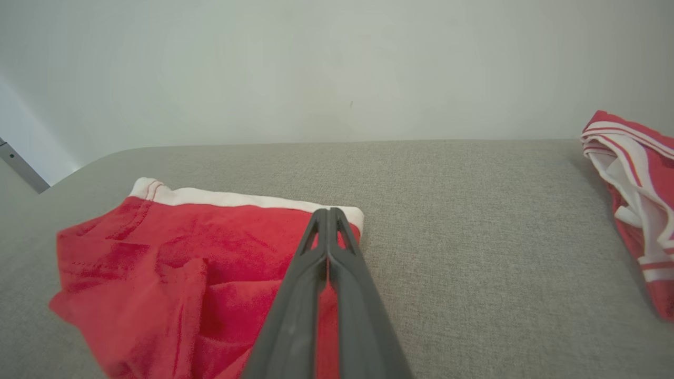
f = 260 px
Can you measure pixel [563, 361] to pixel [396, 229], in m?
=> 0.129 m.
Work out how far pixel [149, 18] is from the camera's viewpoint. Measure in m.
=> 0.506 m.
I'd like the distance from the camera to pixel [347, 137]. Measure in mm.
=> 546 mm.
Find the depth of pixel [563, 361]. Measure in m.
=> 0.129 m.
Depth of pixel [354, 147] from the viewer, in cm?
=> 36.2 cm.
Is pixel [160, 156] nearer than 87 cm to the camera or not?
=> Yes.
